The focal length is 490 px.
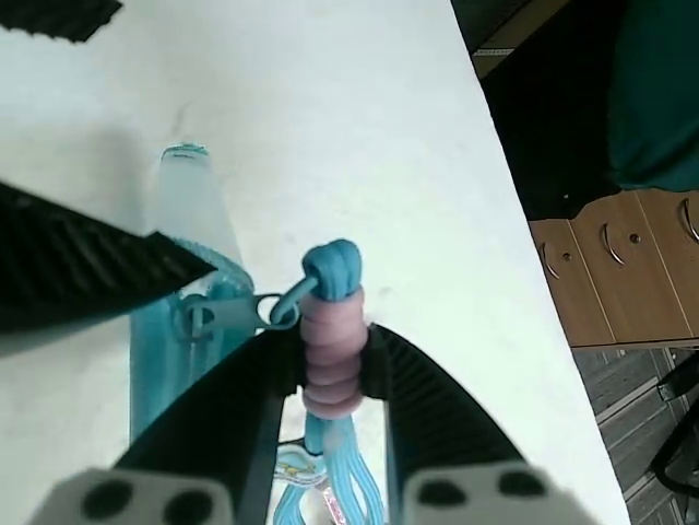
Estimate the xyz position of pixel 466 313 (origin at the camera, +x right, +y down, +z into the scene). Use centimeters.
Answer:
(9.3, 4.4, 43.0)

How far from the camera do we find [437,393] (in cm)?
11.1

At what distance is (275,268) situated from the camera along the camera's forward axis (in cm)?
36.0

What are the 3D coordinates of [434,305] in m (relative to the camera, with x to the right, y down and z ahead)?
(0.062, 0.036, 0.417)

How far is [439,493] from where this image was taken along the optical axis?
0.08 metres

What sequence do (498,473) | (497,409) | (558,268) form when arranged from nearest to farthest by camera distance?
(498,473), (497,409), (558,268)

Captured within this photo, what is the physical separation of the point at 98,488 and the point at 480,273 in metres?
0.40

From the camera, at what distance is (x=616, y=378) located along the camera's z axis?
4.809 feet

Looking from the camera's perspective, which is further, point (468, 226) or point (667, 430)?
point (667, 430)

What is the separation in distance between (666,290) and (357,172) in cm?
90.2

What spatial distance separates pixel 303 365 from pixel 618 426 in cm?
157.5

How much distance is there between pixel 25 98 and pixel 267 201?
0.530ft

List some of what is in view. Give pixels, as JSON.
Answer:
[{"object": "slider", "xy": [199, 318]}, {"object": "teal pouch", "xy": [180, 219]}]

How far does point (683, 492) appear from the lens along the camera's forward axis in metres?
1.47

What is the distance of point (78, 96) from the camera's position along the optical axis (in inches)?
12.60

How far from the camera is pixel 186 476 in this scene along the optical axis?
8.5 centimetres

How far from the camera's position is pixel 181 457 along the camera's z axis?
90mm

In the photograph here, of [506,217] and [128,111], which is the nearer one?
[128,111]
